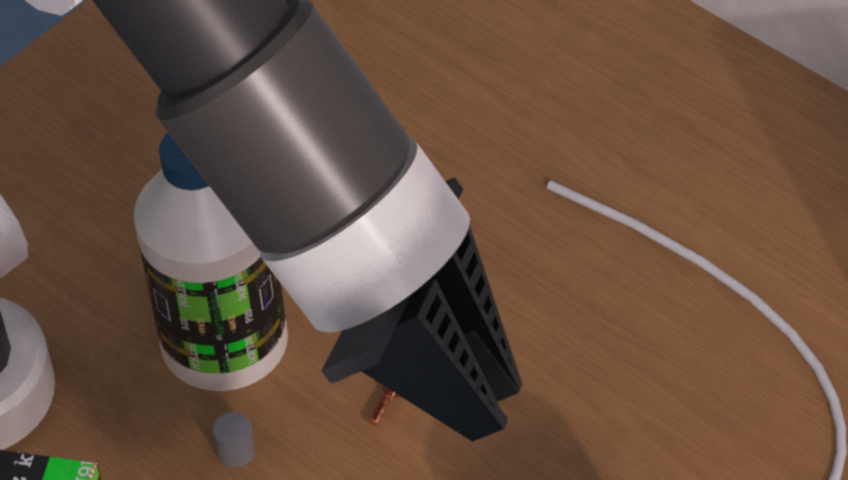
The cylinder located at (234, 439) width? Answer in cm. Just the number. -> 1.8
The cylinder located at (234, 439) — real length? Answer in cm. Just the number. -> 2.6
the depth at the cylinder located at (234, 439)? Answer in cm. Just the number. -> 119.9
